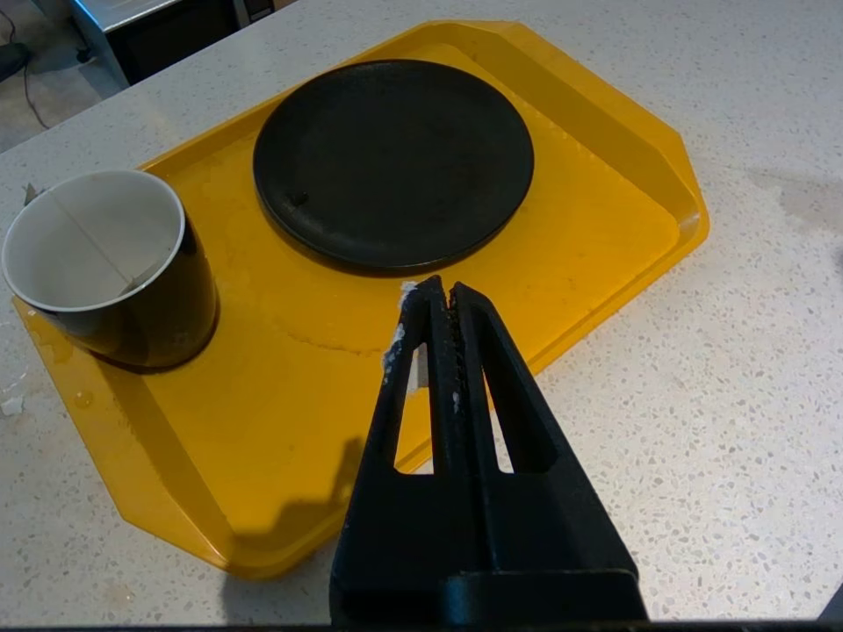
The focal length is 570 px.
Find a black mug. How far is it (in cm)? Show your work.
Location: (106, 266)
Endpoints: (65, 182), (154, 368)
Apparent size = √((154 - 65)² + (368 - 182)²) = 206 px
True size ≈ 11.1 cm
Depth = focal length × true size / apparent size = 570 × 11.1 / 206 = 30.7 cm
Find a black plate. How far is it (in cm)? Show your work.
Location: (395, 150)
Endpoints: (256, 187), (530, 143)
Apparent size = √((530 - 256)² + (187 - 143)²) = 278 px
True size ≈ 20.1 cm
Depth = focal length × true size / apparent size = 570 × 20.1 / 278 = 41.2 cm
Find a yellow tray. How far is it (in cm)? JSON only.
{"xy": [223, 437], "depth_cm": 33.2}
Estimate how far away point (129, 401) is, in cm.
32.4
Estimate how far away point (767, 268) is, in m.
0.386
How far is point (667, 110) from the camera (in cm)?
46.2
